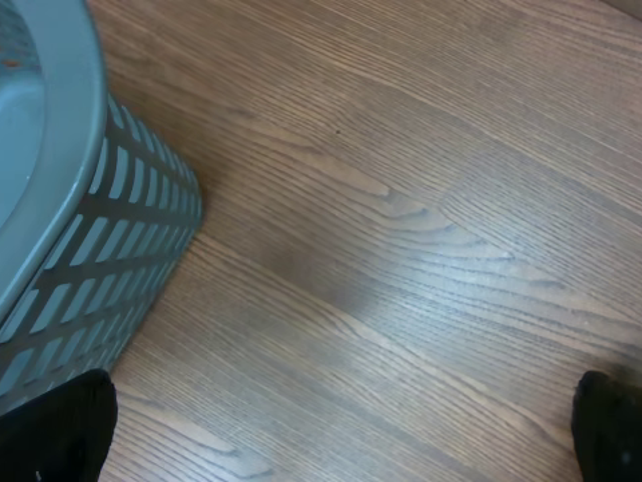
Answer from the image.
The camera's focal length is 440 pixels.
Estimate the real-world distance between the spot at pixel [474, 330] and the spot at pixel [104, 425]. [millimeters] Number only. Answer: 362
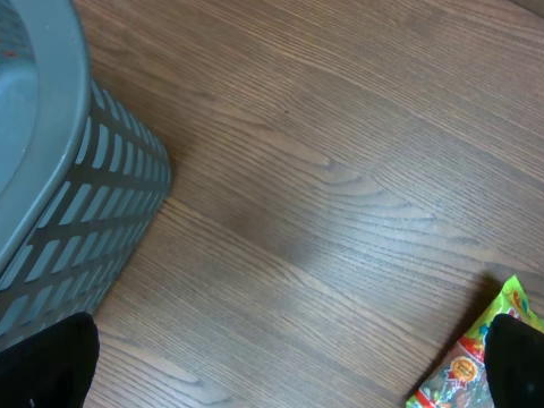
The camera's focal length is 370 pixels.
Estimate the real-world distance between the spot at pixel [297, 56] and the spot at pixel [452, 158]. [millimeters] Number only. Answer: 207
